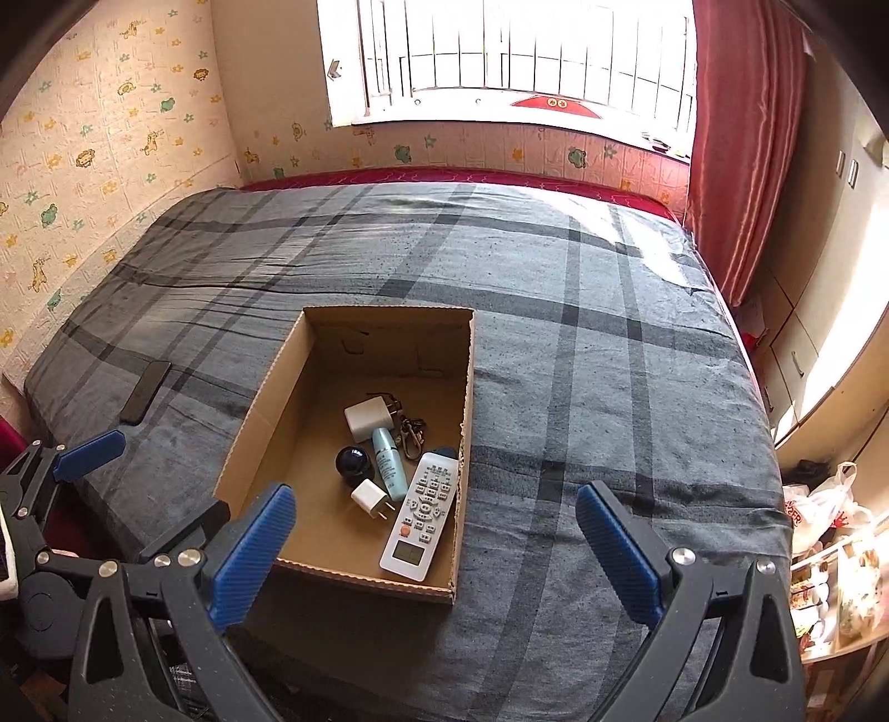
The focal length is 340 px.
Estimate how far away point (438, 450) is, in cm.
38.4
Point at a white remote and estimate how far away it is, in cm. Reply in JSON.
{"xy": [418, 527], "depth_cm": 31.2}
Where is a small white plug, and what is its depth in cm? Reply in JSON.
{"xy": [368, 495], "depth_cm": 33.0}
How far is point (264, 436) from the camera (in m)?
0.317
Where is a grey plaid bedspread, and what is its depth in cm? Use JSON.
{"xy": [612, 372], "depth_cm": 44.4}
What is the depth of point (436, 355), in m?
0.433
